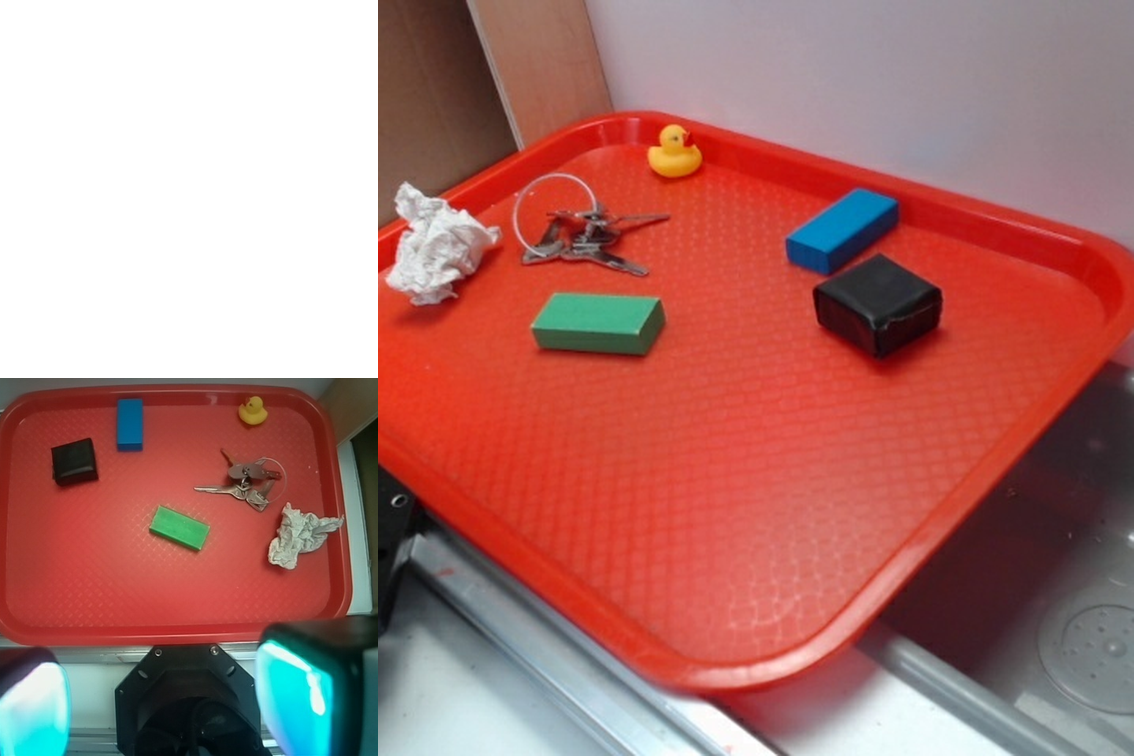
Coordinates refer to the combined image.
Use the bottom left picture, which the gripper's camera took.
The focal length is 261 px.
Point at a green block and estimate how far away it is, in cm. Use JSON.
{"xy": [179, 528], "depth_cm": 28.3}
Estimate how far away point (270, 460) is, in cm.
30.7
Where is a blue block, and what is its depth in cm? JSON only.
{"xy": [130, 424], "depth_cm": 29.6}
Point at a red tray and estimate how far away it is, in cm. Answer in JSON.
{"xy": [83, 576], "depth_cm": 28.9}
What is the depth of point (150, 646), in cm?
28.5
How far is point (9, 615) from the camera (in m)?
0.280
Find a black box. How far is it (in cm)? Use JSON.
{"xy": [73, 460], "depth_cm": 27.8}
